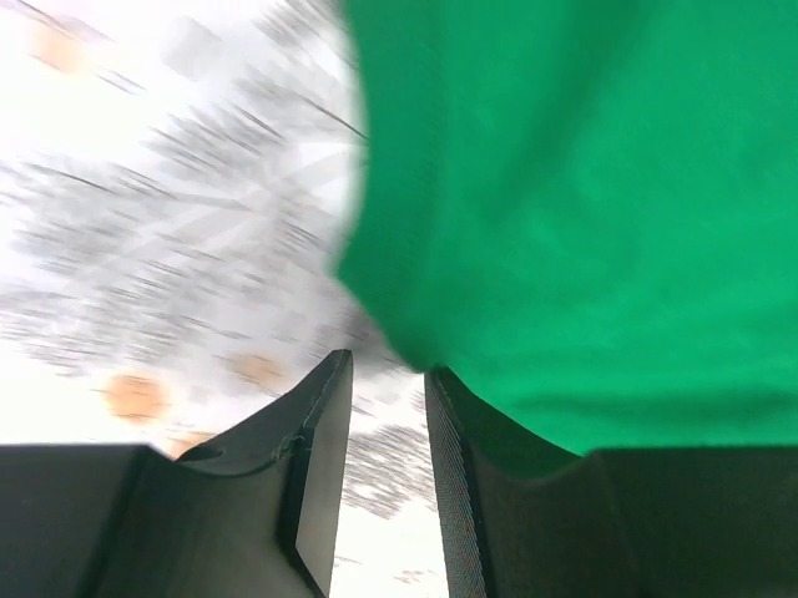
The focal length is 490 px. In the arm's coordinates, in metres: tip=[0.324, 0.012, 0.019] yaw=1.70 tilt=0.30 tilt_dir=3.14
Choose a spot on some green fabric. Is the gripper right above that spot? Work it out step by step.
Green fabric: pixel (575, 239)
Spot straight below the gripper: (384, 346)
Offset right in the picture ≈ 0.054 m
Offset up in the picture ≈ 0.036 m
Picture right, in the arm's axes = (cos(yaw), sin(yaw)) = (cos(1.70), sin(1.70)) = (-0.129, 0.992)
Picture up, in the arm's axes = (-sin(yaw), cos(yaw)) = (-0.992, -0.129)
Move = offset right × picture right + offset up × picture up = 0.054 × (-0.129, 0.992) + 0.036 × (-0.992, -0.129) = (-0.043, 0.049) m
Goal = tip + move = (0.324, 0.012) + (-0.043, 0.049) = (0.281, 0.061) m
Distance to move = √((-0.043)² + 0.049²) = 0.065 m
Lined up (within 0.02 m)? 0.065 ≥ 0.02, so no
